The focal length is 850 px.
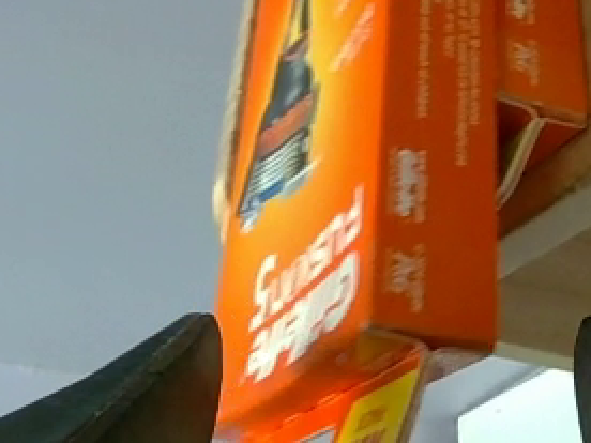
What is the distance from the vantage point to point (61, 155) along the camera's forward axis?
0.593 metres

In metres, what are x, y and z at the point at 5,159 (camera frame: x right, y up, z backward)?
(-0.196, 0.043, -0.602)

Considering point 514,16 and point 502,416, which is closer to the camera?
point 514,16

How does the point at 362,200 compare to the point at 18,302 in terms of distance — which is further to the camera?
the point at 18,302

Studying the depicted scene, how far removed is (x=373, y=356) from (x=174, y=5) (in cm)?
36.3

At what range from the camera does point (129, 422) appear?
0.343 ft

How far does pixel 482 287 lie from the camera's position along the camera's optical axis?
0.460 ft

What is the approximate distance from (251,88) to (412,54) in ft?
0.284

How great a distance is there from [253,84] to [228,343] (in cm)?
7.9

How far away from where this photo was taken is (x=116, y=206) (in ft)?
2.118

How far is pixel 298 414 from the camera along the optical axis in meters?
0.163

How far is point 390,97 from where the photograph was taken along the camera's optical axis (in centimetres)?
15.2

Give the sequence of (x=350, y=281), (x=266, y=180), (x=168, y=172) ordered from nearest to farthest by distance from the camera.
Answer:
(x=350, y=281), (x=266, y=180), (x=168, y=172)

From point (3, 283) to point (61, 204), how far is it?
0.152 metres

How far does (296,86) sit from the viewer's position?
0.199 meters

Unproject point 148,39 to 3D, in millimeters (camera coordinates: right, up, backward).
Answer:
(-82, 103, -490)

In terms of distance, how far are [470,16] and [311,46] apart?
0.044m

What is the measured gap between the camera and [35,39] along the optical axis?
1.629 feet

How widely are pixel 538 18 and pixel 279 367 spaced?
3.61 inches

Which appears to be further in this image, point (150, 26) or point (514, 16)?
point (150, 26)

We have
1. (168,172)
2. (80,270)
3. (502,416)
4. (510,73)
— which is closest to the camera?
(510,73)

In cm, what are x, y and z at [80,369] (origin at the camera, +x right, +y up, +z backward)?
(-22.2, -15.4, -91.3)

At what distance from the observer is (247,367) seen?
17.5cm
